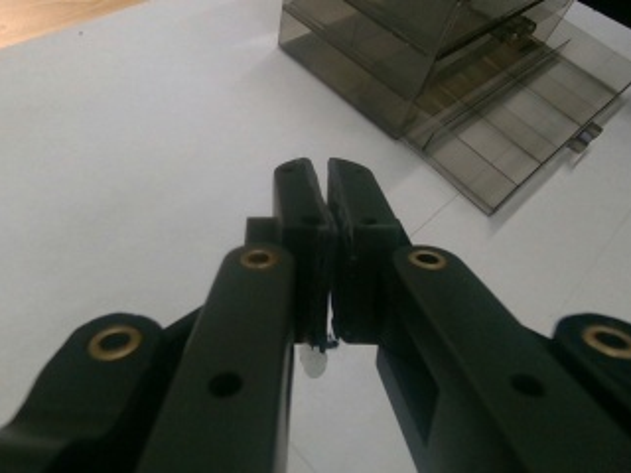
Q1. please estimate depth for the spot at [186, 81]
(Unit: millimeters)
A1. 313 mm.

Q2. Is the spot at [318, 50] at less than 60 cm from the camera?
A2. Yes.

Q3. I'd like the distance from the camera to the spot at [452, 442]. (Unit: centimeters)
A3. 5.9 cm.

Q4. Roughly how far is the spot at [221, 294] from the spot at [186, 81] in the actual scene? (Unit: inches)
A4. 11.3 in.

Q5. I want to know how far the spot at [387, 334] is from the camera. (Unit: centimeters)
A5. 8.7 cm.

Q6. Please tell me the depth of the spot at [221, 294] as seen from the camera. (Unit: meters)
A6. 0.069 m.

